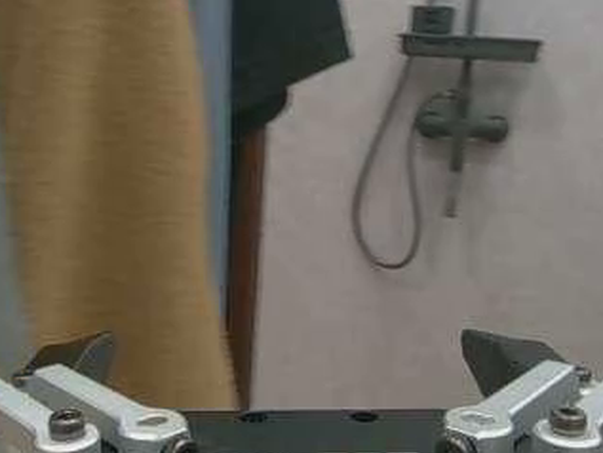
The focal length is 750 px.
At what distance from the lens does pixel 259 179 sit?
38.69 inches

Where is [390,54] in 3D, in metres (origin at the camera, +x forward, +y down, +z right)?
(1.645, -0.380, 0.196)

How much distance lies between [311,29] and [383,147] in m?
1.20

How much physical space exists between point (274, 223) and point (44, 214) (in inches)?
58.95

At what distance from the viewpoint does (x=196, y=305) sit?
0.31 metres

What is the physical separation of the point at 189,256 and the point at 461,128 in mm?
1326

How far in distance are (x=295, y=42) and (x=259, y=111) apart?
2.02 inches

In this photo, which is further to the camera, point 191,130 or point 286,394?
point 286,394

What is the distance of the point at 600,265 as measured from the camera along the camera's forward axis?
63.54 inches

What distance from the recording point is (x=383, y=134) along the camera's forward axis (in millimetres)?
1677

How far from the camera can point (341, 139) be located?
1702mm

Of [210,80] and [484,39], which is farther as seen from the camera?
[484,39]

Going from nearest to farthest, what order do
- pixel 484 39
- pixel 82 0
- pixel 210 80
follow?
pixel 82 0 → pixel 210 80 → pixel 484 39

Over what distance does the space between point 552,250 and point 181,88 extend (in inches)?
57.42

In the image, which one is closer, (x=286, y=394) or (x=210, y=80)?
(x=210, y=80)

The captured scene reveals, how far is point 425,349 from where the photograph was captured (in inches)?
68.14

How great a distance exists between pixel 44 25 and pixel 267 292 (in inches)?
60.86

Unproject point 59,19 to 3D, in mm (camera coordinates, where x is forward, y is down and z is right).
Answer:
(260, -74, -87)

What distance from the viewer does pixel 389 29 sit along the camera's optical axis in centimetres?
163.9

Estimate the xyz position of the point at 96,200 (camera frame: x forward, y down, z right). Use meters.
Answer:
(0.276, -0.010, -0.077)

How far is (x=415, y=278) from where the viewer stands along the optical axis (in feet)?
5.62

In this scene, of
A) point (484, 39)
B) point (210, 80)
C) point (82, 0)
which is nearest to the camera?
point (82, 0)

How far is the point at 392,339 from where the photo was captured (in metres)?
1.75
